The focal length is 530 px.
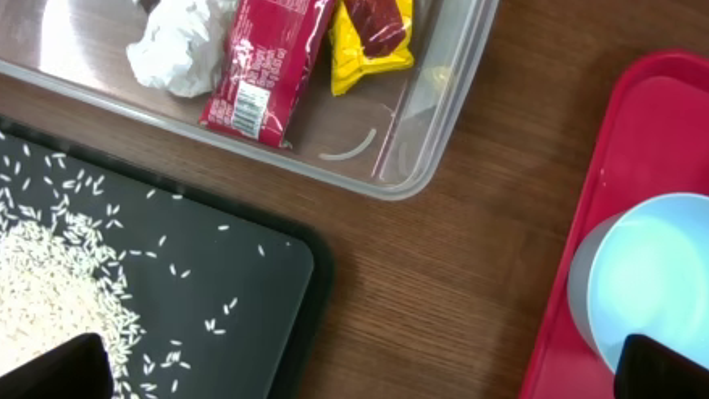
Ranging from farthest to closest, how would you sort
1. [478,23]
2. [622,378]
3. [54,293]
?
[54,293] > [478,23] > [622,378]

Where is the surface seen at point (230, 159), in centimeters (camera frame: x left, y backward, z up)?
(7.4, -31.5, 2.4)

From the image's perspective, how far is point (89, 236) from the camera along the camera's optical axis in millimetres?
302

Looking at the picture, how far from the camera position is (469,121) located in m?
0.330

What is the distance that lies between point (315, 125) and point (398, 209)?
72 mm

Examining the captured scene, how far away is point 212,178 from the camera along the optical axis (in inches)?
12.32

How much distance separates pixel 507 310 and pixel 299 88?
0.187m

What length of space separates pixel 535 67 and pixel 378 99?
0.107 meters

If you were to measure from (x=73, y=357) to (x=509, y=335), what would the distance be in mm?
287

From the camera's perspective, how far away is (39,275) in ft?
0.981

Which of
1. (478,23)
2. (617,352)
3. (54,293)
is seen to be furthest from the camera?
(617,352)

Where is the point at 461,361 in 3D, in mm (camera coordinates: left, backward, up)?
(-66, -326, -99)

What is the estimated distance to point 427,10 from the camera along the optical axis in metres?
0.327

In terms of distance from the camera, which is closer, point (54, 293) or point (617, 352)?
point (54, 293)

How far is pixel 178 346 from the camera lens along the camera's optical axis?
1.003 ft

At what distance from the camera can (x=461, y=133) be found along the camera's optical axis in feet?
1.080

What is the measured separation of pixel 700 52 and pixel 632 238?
13.9 centimetres

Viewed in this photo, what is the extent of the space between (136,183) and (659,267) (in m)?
0.328

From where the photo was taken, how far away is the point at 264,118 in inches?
11.22

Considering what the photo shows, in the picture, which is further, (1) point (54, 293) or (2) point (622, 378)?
(1) point (54, 293)

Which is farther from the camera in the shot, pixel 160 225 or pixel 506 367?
pixel 506 367

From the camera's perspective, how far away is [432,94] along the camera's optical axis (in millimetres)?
260

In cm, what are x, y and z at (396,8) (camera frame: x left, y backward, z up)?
(-2.2, -27.5, 10.2)
